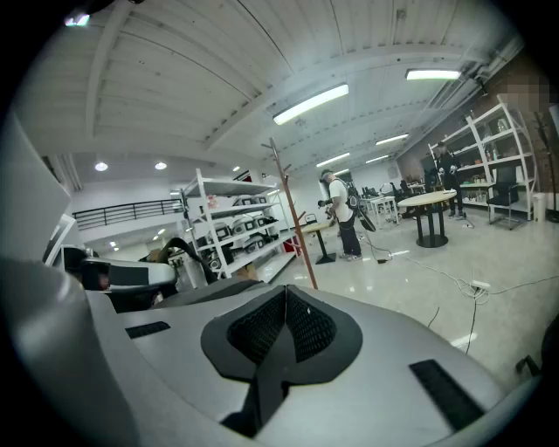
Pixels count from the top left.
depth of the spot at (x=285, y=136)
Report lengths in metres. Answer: The spot at (x=285, y=136) sits about 2.760 metres away.
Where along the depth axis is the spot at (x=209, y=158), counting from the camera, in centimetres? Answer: It's about 215.9 centimetres away.
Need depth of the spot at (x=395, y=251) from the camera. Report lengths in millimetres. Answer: The spot at (x=395, y=251) sits about 1789 millimetres away.
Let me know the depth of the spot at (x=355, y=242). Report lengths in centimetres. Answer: About 210.2 centimetres.
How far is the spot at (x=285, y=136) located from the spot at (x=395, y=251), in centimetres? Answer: Roughly 324.1 centimetres in a straight line.
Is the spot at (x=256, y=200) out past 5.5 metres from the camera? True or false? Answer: False.
